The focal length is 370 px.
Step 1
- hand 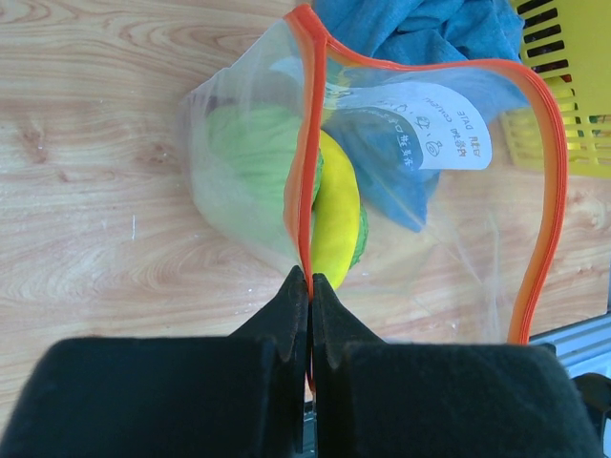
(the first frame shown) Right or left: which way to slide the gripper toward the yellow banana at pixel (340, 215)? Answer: right
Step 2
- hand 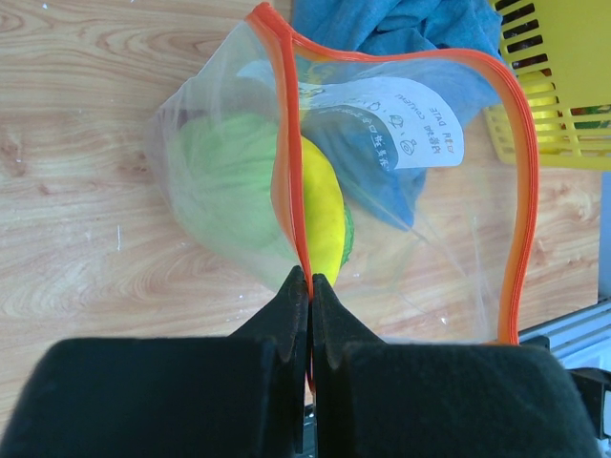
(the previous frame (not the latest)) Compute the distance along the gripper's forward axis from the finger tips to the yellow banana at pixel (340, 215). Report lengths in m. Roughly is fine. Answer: 0.09 m
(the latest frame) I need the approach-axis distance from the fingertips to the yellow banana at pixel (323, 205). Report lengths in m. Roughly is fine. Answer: 0.10 m
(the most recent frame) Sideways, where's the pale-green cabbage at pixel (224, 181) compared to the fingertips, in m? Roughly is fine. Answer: left 0.05 m
